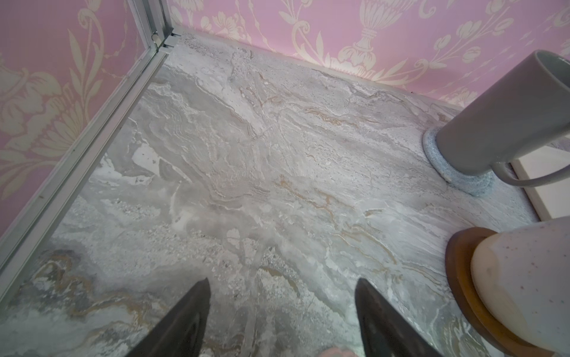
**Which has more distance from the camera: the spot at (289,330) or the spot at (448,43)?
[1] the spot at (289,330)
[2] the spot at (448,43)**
2

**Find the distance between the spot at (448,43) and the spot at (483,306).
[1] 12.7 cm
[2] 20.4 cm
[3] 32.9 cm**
3

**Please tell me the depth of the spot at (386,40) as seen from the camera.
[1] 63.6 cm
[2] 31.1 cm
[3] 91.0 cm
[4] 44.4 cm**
2

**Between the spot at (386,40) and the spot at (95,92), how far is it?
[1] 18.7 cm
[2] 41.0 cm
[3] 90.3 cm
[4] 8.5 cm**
2

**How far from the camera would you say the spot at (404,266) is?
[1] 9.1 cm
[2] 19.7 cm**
2

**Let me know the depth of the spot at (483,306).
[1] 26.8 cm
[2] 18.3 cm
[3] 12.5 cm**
2

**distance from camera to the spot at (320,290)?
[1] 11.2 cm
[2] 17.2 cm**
2

